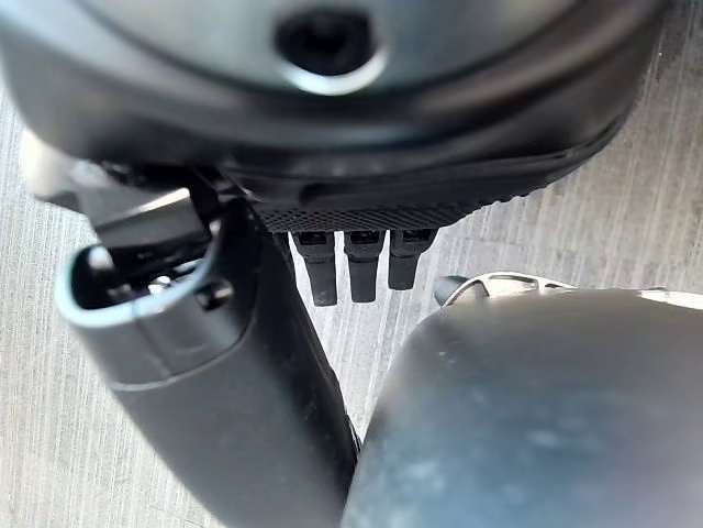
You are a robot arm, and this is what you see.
point (34,116) depth - 4.5 centimetres.
nearer to lens (point (187,506) / point (435,328)) - Point (435,328).
point (699,238) distance from viewpoint - 49.6 centimetres.
true distance point (699,238) to point (435,328) - 62.8 centimetres.
point (145,469) depth from viewpoint - 67.5 centimetres.
measured distance point (145,469) to point (34,116) - 84.3 centimetres.
point (111,366) camera distance - 5.1 centimetres.
depth reading for point (465,237) - 58.1 centimetres.
